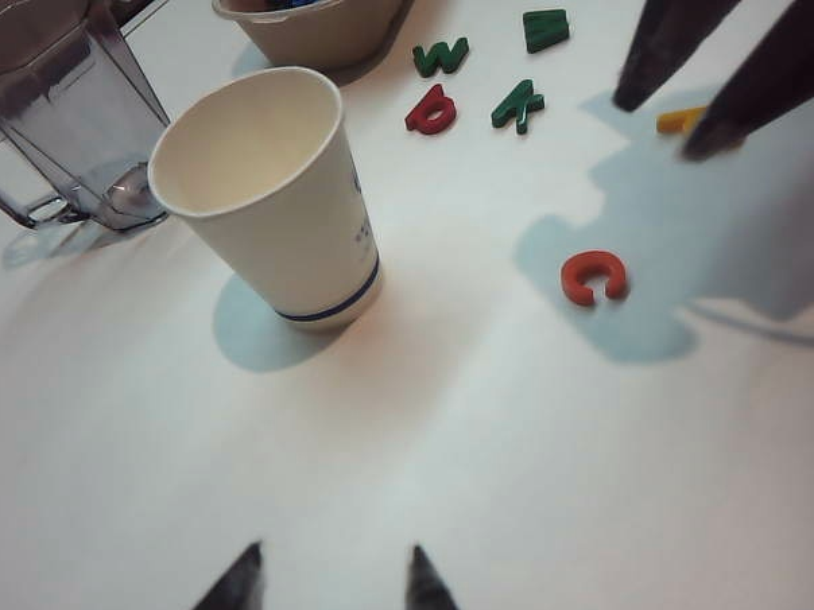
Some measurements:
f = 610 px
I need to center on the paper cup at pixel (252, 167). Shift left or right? left
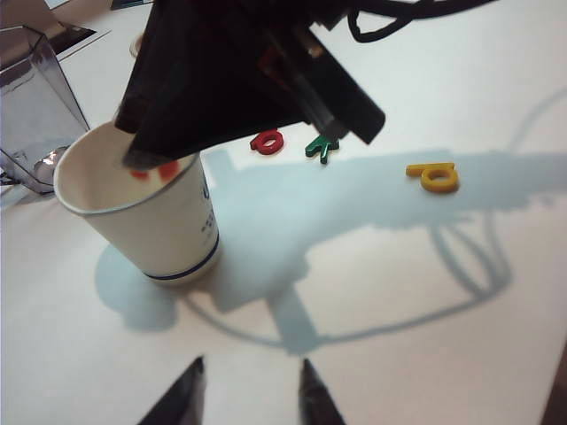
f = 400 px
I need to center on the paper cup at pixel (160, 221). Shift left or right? left
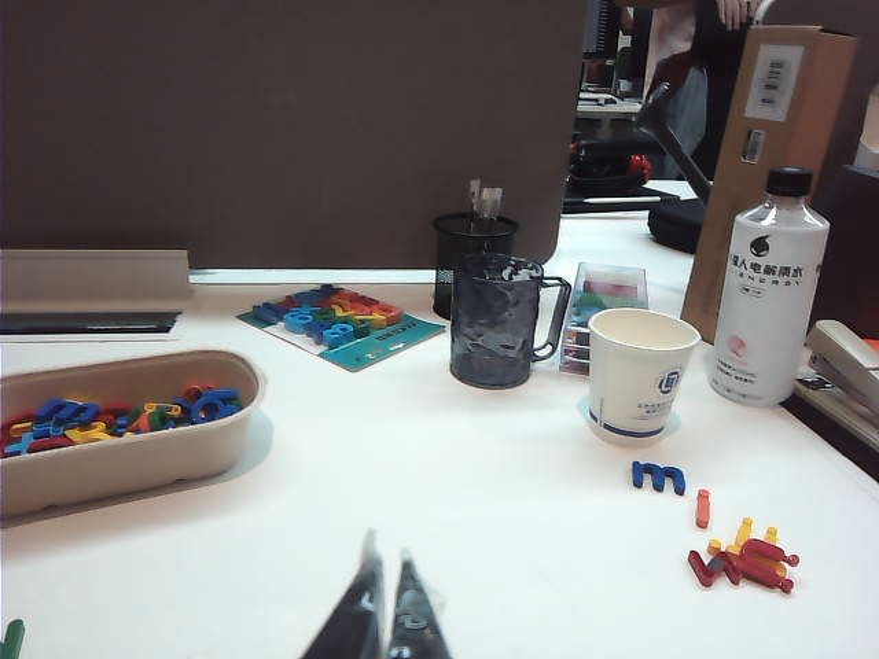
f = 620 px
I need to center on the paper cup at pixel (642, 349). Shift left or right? right
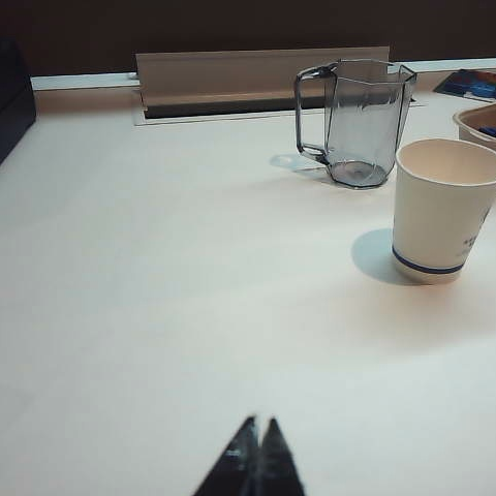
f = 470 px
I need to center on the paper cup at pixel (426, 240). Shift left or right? right
